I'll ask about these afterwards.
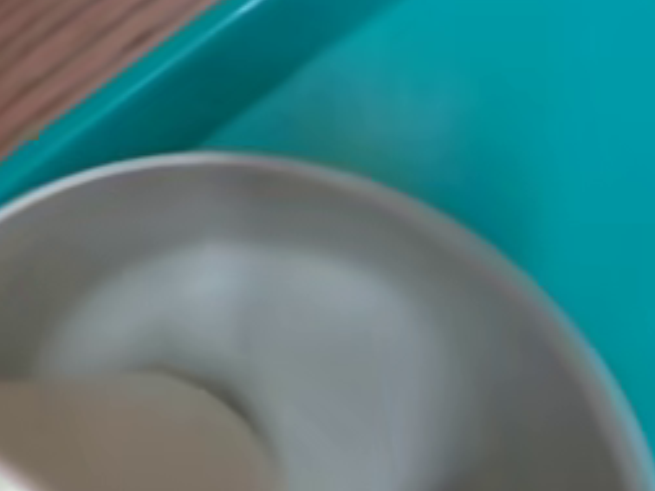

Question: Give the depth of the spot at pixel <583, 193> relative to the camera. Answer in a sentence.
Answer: The distance between the lens and the spot at pixel <583, 193> is 15.9cm.

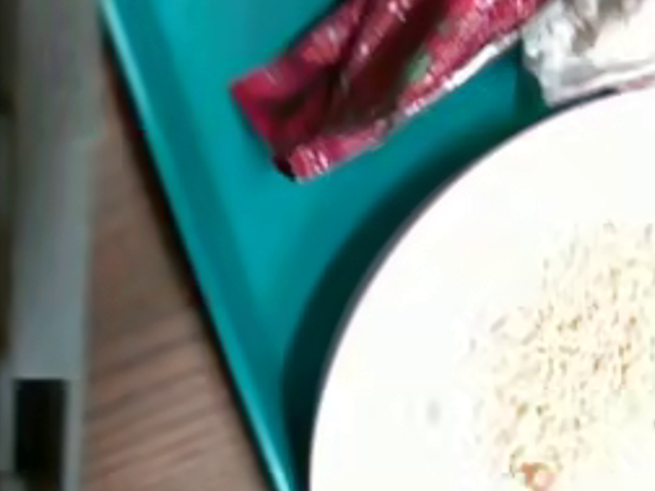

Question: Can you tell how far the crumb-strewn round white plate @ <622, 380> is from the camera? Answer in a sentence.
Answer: From the viewpoint of this photo, the crumb-strewn round white plate @ <622, 380> is 26.2cm away.

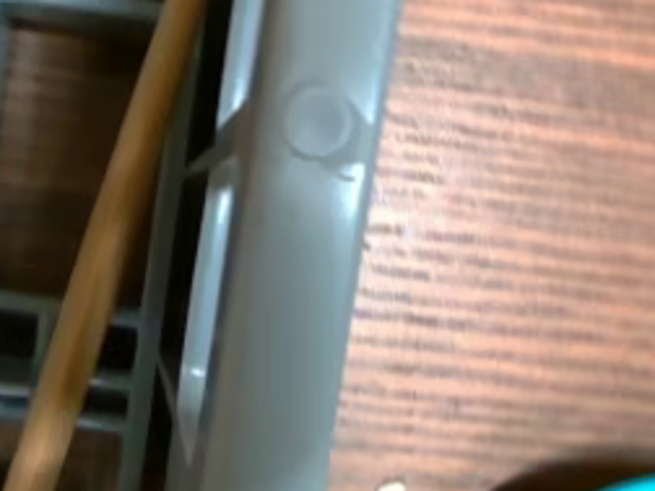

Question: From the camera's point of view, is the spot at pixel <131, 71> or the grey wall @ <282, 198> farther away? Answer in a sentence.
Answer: Ranking the grey wall @ <282, 198> and the spot at pixel <131, 71> by depth, the farther comes out as the spot at pixel <131, 71>.

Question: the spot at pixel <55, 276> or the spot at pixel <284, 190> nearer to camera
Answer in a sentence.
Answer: Of the spot at pixel <55, 276> and the spot at pixel <284, 190>, the lower depth value goes to the spot at pixel <284, 190>.

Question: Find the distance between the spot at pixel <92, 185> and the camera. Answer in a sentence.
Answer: In this image, the depth of the spot at pixel <92, 185> is roughly 16.0cm.

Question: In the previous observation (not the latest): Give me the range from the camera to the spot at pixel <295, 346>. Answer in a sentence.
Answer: The distance between the lens and the spot at pixel <295, 346> is 22.9cm.

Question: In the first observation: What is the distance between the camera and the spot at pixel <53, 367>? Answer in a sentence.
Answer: The spot at pixel <53, 367> lies at roughly 15.2cm from the camera.

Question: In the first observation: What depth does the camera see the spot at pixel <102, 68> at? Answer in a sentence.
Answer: The distance from the camera to the spot at pixel <102, 68> is 16.0cm.

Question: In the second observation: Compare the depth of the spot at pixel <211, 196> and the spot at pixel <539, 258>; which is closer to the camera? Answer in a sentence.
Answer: Comparing how far the spot at pixel <211, 196> and the spot at pixel <539, 258> are from the camera, the nearer is the spot at pixel <211, 196>.

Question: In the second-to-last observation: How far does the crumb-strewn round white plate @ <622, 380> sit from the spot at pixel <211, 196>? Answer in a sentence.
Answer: A string stretched from the spot at pixel <211, 196> to the crumb-strewn round white plate @ <622, 380> would measure 13.7cm.

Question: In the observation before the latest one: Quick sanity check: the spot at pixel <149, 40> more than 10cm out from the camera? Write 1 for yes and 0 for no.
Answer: 1

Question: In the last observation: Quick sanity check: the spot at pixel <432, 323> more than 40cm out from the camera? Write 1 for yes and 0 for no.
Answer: 0

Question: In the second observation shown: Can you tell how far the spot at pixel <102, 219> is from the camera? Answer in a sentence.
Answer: The estimated depth of the spot at pixel <102, 219> from the camera is 20.4cm.

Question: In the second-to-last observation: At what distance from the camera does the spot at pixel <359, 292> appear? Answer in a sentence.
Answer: The spot at pixel <359, 292> lies at roughly 20.9cm from the camera.

